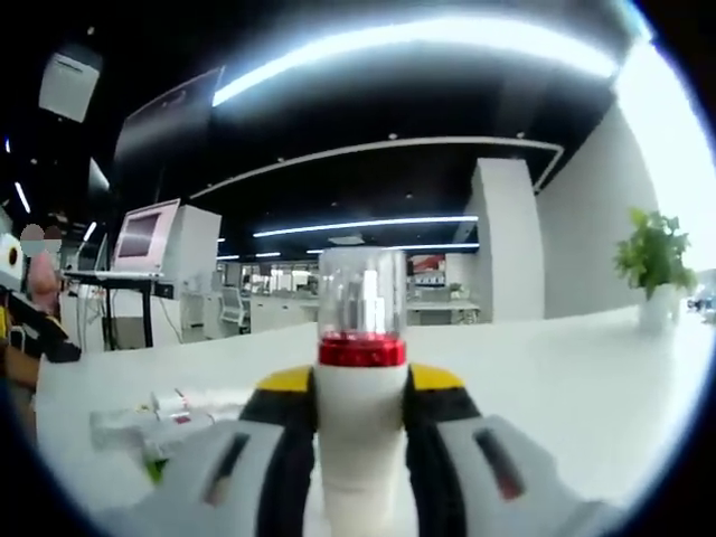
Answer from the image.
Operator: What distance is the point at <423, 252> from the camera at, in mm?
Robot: Roughly 5048 millimetres.
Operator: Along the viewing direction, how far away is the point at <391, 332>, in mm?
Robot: 103 millimetres.
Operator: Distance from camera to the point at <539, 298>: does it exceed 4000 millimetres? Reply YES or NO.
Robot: NO
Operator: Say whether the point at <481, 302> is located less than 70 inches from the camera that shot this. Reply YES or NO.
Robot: NO
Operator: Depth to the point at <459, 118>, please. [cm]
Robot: 195.0 centimetres from the camera.
